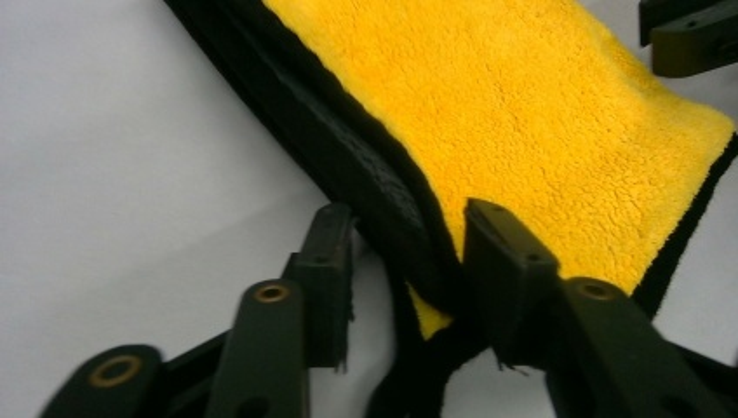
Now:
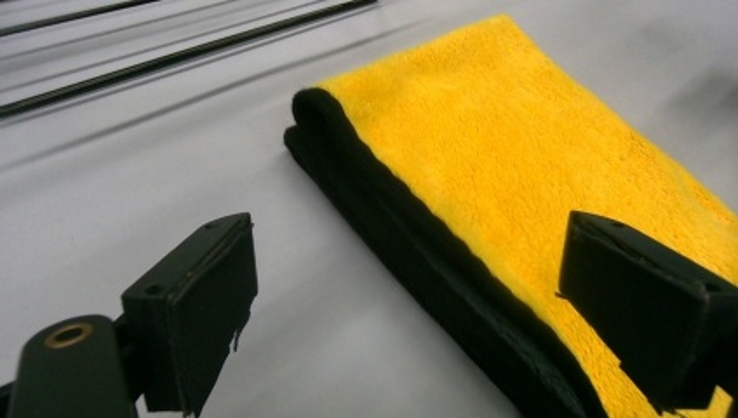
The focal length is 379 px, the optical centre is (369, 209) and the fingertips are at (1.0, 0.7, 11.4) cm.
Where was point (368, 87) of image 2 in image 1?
out of view
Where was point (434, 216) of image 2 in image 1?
[299, 44]
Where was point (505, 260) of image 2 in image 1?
[375, 97]
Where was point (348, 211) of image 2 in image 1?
[208, 44]
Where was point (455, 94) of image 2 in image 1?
out of view
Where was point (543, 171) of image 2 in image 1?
[440, 17]
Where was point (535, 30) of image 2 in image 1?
out of view
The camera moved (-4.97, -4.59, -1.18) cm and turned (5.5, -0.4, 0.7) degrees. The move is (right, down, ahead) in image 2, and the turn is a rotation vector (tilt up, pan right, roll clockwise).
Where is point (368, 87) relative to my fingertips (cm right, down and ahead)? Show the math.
Same point in image 1: out of view, so can't triangulate
Depth by eye ≈ 16.8 cm
Right of the camera = (x − centre x) × depth ÷ focal length = (368 − 369) × 16.8 ÷ 379 = 0.0 cm
Down from the camera = (y − centre y) × depth ÷ focal length = (87 − 209) × 16.8 ÷ 379 = -5.4 cm
Offset = (right, down, depth) − fingertips = (0.0, -5.4, 16.8) − (1.0, 0.7, 11.4) = (-1.0, -6.1, 5.4) cm
Between the fingers? no
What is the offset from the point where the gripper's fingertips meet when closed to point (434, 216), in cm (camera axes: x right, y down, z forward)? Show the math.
Same point in image 1: (299, 44)
Lens distortion: small
Corrected for the turn = (299, 44) rotated by (-5.5, 0.4, -0.7) degrees = (302, 87)
Disparity in x = 302 − 434 = -132 px
Pixels from centre = 302 − 369 = -67 px
Depth = (focal length × move right − pixels from centre × move ahead) ÷ disparity = (379 × (-4.97) − (-67) × (-1.18)) ÷ (-132) = (-1883.63 − 79.06) ÷ (-132) = -1962.69 ÷ (-132) = 14.9 cm
Right of the camera = (x − centre x) × depth ÷ focal length = (434 − 369) × 14.9 ÷ 379 = 2.6 cm
Down from the camera = (y − centre y) × depth ÷ focal length = (216 − 209) × 14.9 ÷ 379 = 0.3 cm
Offset = (right, down, depth) − fingertips = (2.6, 0.3, 14.9) − (1.0, 0.7, 11.4) = (1.6, -0.4, 3.5) cm
Between the fingers? no
